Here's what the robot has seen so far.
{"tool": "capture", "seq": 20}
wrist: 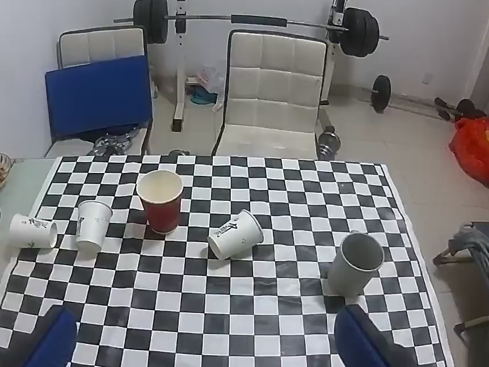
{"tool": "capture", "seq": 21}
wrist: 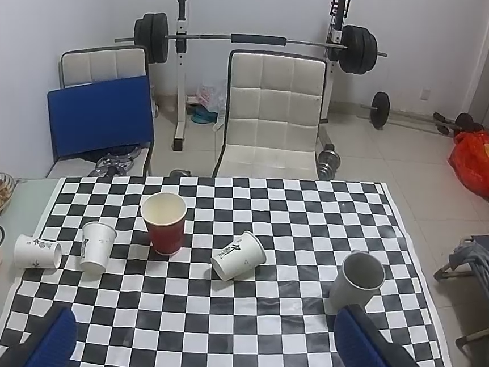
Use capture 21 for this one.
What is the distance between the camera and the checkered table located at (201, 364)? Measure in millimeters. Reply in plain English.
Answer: I'd estimate 541 mm.
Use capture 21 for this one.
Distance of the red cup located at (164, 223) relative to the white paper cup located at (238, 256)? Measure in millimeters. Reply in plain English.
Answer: Roughly 147 mm.
